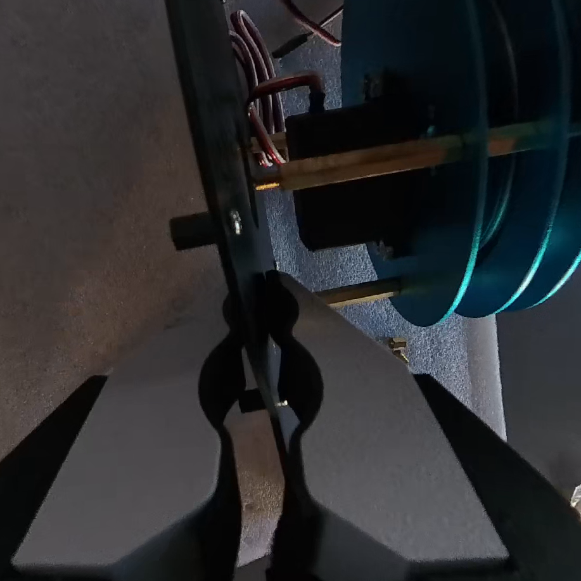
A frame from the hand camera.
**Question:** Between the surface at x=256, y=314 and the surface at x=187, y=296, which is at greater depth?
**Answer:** It's the surface at x=187, y=296.

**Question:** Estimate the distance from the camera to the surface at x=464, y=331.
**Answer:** It's 29.7 cm away.

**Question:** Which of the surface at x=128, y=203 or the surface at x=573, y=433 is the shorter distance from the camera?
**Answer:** That's the surface at x=128, y=203.

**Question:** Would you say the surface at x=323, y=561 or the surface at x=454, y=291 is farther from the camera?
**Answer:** The surface at x=454, y=291 is deeper.

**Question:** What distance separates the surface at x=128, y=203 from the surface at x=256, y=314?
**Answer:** 12.9 cm or so.

